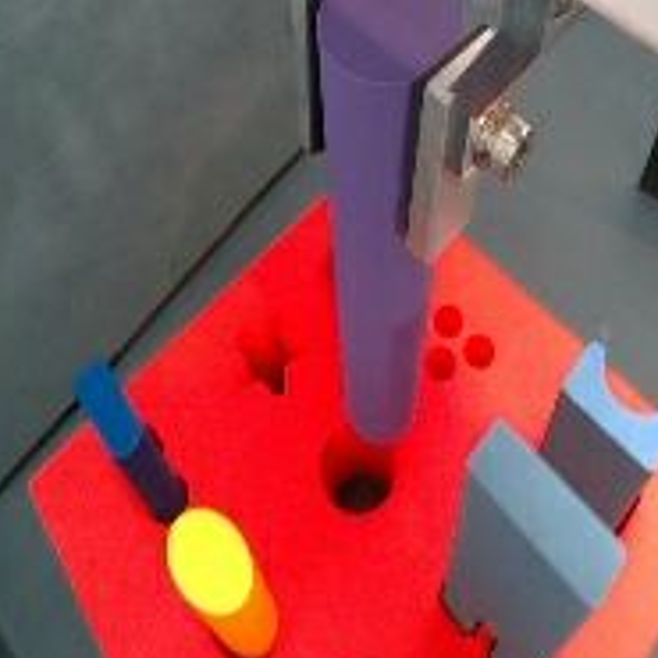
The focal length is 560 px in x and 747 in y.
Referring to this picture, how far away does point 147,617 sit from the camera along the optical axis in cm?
24.1

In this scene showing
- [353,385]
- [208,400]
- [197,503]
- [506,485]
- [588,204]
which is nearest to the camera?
[506,485]

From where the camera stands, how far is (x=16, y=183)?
12.74 inches

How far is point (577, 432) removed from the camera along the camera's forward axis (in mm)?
217

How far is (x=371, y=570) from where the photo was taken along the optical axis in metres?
0.240

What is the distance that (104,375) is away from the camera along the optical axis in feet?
0.763

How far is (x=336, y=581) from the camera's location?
0.239 meters

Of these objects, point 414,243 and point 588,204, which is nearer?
point 414,243

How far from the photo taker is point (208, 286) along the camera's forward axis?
14.79 inches

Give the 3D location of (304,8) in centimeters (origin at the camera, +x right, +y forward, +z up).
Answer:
(-0.6, 12.9, 5.7)

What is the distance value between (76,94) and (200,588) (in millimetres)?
252

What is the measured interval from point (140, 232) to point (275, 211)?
0.307 feet

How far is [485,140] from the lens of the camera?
0.364 ft

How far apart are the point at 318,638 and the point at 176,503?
7.7cm

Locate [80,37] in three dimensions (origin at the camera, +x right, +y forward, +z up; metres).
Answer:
(-0.154, 0.338, 0.135)

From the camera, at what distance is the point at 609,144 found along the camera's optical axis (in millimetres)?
400

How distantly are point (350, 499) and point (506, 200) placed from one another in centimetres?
19.4

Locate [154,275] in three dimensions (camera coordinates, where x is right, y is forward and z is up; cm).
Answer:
(-11.3, 36.5, 2.7)

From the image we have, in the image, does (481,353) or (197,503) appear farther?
(481,353)

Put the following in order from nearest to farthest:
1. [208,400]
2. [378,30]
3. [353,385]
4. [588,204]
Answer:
1. [378,30]
2. [353,385]
3. [208,400]
4. [588,204]

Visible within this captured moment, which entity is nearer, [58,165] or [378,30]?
[378,30]

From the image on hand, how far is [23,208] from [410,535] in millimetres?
259

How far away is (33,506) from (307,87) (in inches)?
10.62
